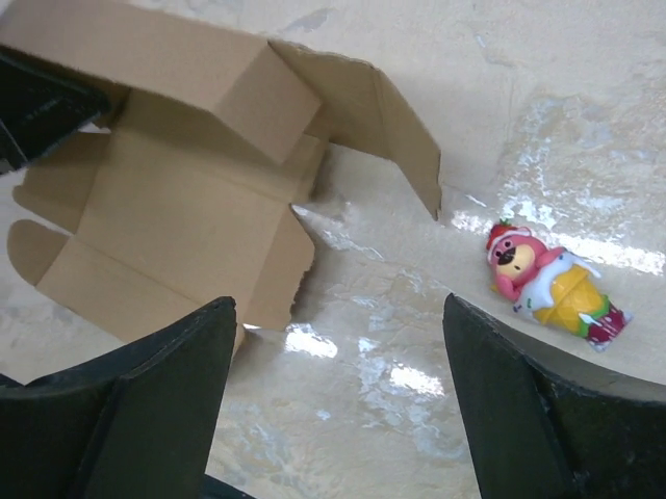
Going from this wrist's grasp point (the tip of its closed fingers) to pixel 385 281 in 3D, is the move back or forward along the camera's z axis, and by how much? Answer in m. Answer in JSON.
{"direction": "forward", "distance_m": 0.109}

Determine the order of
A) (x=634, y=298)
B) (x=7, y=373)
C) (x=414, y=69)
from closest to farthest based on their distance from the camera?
(x=634, y=298) < (x=414, y=69) < (x=7, y=373)

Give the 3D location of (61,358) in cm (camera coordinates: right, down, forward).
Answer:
(-23.2, 8.5, 33.6)

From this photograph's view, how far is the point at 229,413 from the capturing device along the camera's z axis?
11.25 inches

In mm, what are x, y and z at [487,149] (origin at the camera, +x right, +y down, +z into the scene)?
(87, -64, 244)

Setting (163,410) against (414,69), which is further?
(414,69)

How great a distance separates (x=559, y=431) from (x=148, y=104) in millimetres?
347

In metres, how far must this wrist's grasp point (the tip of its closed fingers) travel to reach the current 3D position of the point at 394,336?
0.12

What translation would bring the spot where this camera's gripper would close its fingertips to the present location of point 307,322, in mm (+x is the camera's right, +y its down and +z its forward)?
(-21, 26, 123)

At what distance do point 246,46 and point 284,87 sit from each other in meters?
0.02

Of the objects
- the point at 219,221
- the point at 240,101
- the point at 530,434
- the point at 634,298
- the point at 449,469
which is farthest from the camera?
the point at 219,221

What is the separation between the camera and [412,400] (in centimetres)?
24.9

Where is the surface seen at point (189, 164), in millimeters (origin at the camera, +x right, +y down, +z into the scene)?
(-114, -68, 306)

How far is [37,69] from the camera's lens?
0.810ft

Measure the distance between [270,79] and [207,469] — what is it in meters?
0.26

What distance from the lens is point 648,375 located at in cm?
21.3

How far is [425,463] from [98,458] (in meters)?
0.22

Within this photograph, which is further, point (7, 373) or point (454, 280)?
point (7, 373)

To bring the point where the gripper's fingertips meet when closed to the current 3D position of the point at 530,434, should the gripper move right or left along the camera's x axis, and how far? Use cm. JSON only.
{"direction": "right", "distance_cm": 3.9}

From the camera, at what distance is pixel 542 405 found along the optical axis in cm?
7.5

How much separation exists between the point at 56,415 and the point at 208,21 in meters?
0.33

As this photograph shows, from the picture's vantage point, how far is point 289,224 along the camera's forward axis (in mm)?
279

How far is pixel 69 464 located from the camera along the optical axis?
0.06 meters

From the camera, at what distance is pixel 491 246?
227mm

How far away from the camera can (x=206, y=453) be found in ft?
0.38

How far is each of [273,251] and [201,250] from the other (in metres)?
0.06

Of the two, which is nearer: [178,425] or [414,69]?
[178,425]
